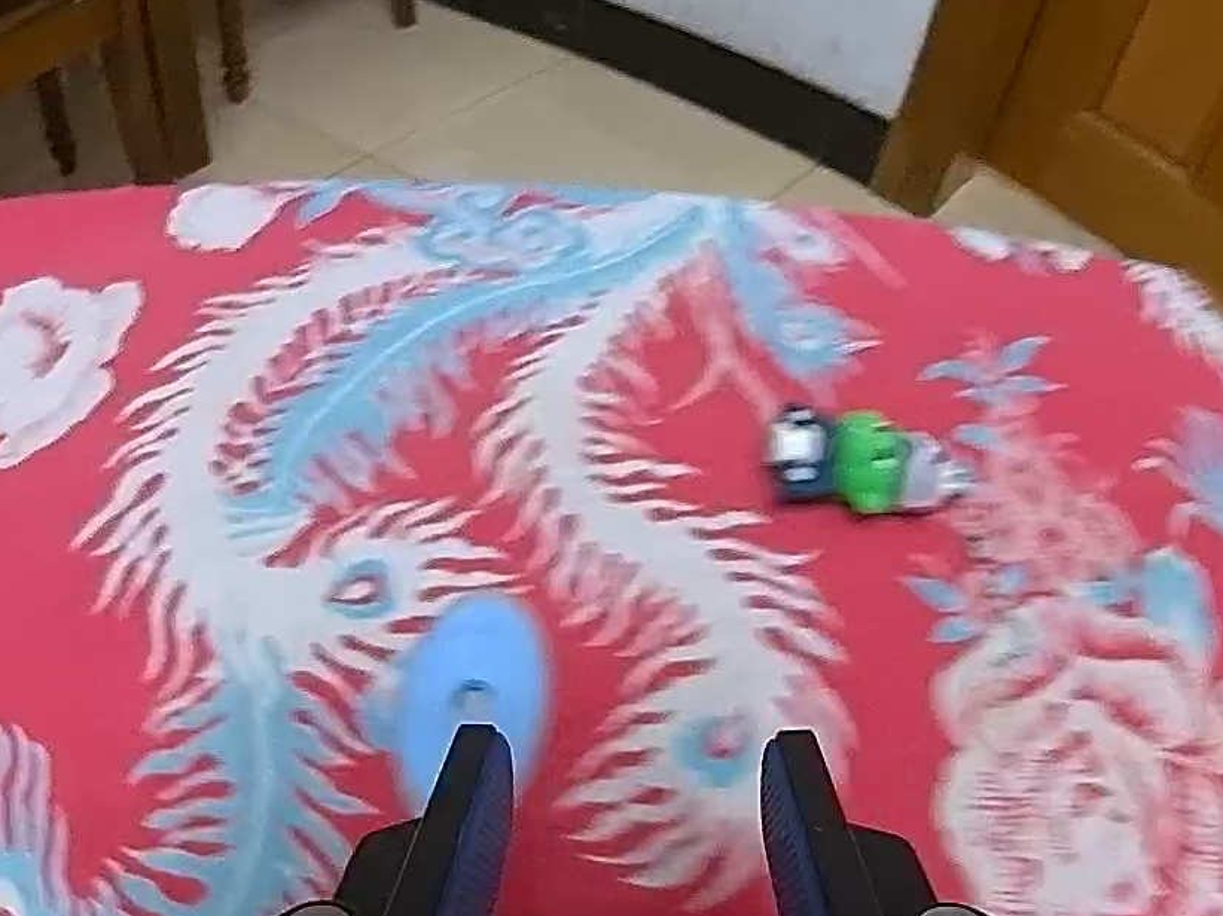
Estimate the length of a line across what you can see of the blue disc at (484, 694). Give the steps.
Actual size ≈ 3.3 cm
Endpoints: (391, 714), (548, 681)
Size in the image = √((548 − 391)² + (714 − 681)²) = 160 px
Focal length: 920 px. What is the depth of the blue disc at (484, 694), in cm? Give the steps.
Depth = focal length × actual size ÷ size in the image = 920 × 3.3 ÷ 160 = 19.0 cm
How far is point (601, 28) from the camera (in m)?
1.44
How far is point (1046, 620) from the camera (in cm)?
21.5
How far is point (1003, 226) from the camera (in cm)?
135.4
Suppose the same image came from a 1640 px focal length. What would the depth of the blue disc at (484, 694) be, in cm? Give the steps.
Depth = focal length × actual size ÷ size in the image = 1640 × 3.3 ÷ 160 = 33.8 cm
